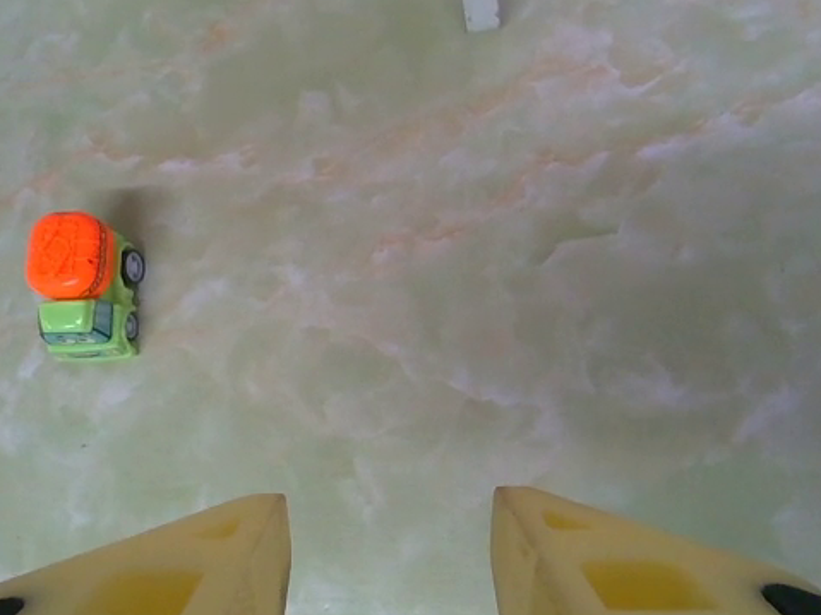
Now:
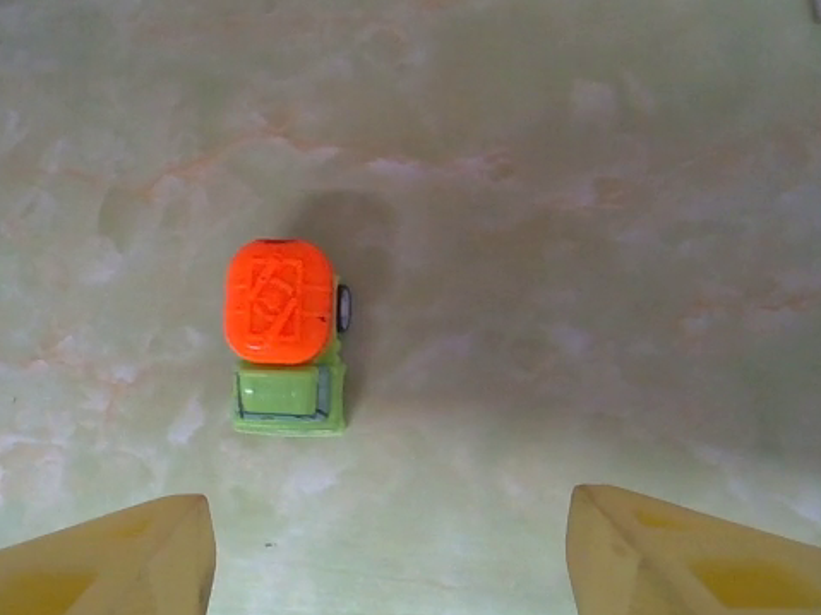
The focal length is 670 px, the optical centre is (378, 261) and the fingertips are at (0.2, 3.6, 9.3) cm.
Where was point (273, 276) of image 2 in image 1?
[55, 234]
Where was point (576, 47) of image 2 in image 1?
[303, 67]
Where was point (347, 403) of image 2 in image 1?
[138, 335]
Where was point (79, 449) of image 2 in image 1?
out of view
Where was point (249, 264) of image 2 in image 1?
[41, 228]
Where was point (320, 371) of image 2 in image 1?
[99, 303]
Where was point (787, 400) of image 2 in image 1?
[444, 304]
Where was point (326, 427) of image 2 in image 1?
[113, 348]
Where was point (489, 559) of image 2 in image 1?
[235, 440]
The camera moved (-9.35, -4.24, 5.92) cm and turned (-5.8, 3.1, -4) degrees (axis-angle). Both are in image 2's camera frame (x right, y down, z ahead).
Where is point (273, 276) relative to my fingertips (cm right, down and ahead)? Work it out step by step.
Match in image 1: (55, 234)
Lens distortion: small
With the camera's turn undone = (55, 234) rotated by (5.8, -3.1, 4) degrees = (10, 139)
Parallax in x = 10 - 273 = -263 px
Pixels from centre = 10 - 378 = -368 px
Depth = (focal length * move right - pixels from centre * move ahead) / parallax = (670 * (-9.35) - (-368) * 5.92) / (-263) = (-6264.5 - (-2178.56)) / (-263) = -4085.94 / (-263) = 15.5 cm
Right of the camera = (x - centre x) * depth / focal length = (273 - 378) * 15.5 / 670 = -2.4 cm
Down from the camera = (y - centre y) * depth / focal length = (276 - 261) * 15.5 / 670 = 0.3 cm
From the fingertips = (right, down, depth) - fingertips = (-2.4, 0.3, 15.5) - (0.2, 3.6, 9.3) = (-2.6, -3.3, 6.2) cm
Between the fingers? no
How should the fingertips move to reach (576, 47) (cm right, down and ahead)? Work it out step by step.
Match in image 1: (303, 67)
Lens distortion: small
With the camera's turn undone = (303, 67) rotated by (5.8, -3.1, 4) degrees = (279, -17)
Parallax in x = 279 - 576 = -297 px
Pixels from centre = 279 - 378 = -99 px
Depth = (focal length * move right - pixels from centre * move ahead) / parallax = (670 * (-9.35) - (-99) * 5.92) / (-297) = (-6264.5 - (-586.08)) / (-297) = -5678.42 / (-297) = 19.1 cm
Right of the camera = (x - centre x) * depth / focal length = (576 - 378) * 19.1 / 670 = 5.6 cm
Down from the camera = (y - centre y) * depth / focal length = (47 - 261) * 19.1 / 670 = -6.1 cm
From the fingertips = (right, down, depth) - fingertips = (5.6, -6.1, 19.1) - (0.2, 3.6, 9.3) = (5.4, -9.7, 9.8) cm
Between the fingers? no
